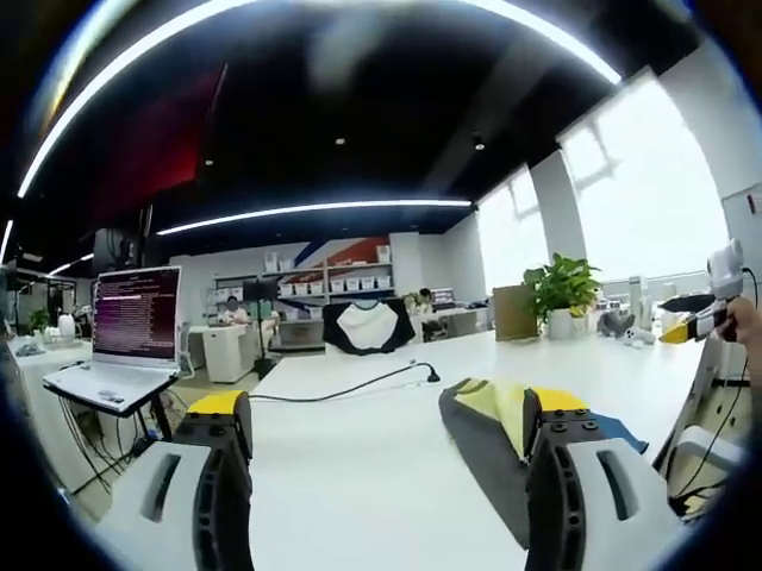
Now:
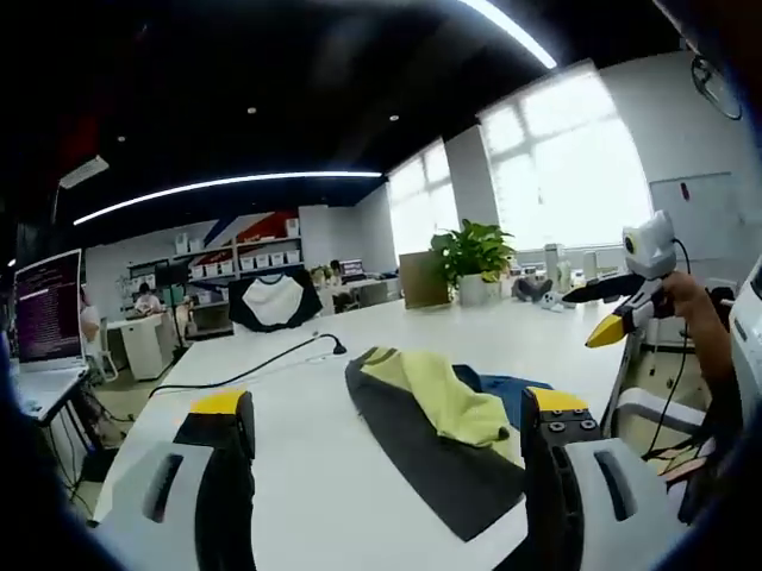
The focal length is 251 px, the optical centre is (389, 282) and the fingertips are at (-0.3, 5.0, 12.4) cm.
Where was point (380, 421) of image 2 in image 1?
[470, 447]
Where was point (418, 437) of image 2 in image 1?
[504, 463]
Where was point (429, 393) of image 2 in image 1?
[516, 423]
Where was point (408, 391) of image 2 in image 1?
[498, 421]
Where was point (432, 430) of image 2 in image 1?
[516, 457]
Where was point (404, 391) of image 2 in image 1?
[494, 421]
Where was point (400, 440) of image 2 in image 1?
[487, 465]
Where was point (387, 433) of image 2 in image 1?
[476, 458]
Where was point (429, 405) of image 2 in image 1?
[515, 433]
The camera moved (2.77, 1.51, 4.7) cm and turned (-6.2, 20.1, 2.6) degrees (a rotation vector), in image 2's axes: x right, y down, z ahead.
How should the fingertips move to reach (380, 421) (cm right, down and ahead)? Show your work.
Match in image 1: (470, 447)
Lens distortion: too large to triangulate
Depth ~ 30.6 cm
Right of the camera ~ -1.3 cm
Down from the camera ~ 19.1 cm
From the fingertips = (right, down, depth) - fingertips = (-1.3, 19.1, 30.6) - (-0.3, 5.0, 12.4) = (-1.0, 14.1, 18.2) cm
Is that point where the fingertips would close? no
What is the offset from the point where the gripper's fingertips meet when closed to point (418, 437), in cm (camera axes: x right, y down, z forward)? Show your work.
Match in image 1: (504, 463)
Lens distortion: too large to triangulate
Depth ~ 26.2 cm
Right of the camera ~ 3.5 cm
Down from the camera ~ 18.8 cm
From the fingertips = (right, down, depth) - fingertips = (3.5, 18.8, 26.2) - (-0.3, 5.0, 12.4) = (3.8, 13.8, 13.8) cm
Is that point where the fingertips would close? no
